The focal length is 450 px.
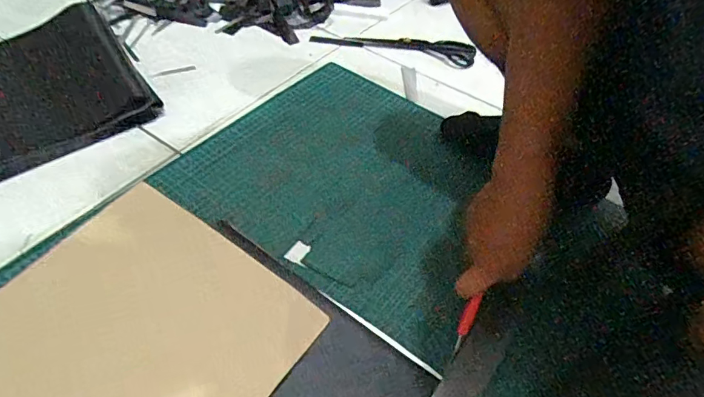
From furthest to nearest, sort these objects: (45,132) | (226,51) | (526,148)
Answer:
1. (226,51)
2. (45,132)
3. (526,148)

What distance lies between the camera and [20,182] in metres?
0.579

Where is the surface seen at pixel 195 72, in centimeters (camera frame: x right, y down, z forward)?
(-26.4, -21.3, 77.0)

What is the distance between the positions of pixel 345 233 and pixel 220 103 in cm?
32.2

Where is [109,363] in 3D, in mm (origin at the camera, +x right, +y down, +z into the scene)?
(-229, 156, 434)

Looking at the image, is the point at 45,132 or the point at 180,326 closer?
the point at 180,326

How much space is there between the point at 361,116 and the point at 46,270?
0.461m

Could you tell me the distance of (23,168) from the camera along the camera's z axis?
605 millimetres

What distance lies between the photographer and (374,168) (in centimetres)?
64.1

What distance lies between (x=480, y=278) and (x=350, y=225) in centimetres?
18.3

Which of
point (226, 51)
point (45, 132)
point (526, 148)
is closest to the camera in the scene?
point (526, 148)

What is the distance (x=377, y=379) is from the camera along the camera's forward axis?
1.443 ft

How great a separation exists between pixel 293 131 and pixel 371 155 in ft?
0.412

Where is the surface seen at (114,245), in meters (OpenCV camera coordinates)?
(-0.264, 0.052, 0.510)

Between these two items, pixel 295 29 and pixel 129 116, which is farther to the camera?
pixel 295 29

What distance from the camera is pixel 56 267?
0.489m

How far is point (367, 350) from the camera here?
45.4 cm

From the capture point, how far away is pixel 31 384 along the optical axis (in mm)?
415

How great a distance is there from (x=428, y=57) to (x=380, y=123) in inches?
8.48

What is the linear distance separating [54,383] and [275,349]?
0.196 metres

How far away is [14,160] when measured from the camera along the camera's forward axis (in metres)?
0.594

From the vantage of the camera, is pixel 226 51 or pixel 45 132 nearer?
pixel 45 132

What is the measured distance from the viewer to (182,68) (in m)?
0.772
